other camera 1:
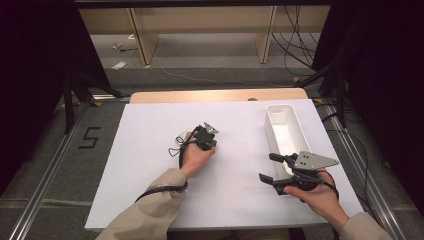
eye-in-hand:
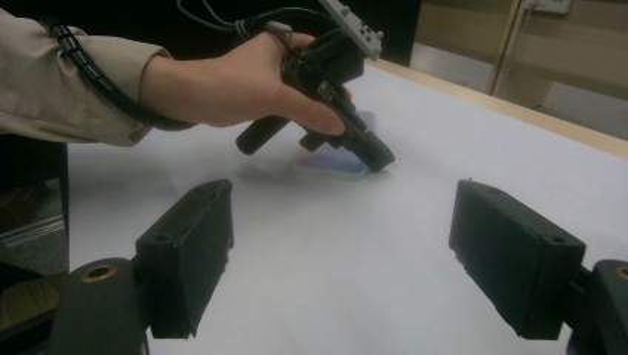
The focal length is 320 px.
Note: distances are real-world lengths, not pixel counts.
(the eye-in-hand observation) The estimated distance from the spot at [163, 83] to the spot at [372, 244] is 7.8 inches.
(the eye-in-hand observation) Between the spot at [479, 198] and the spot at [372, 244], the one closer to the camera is the spot at [479, 198].
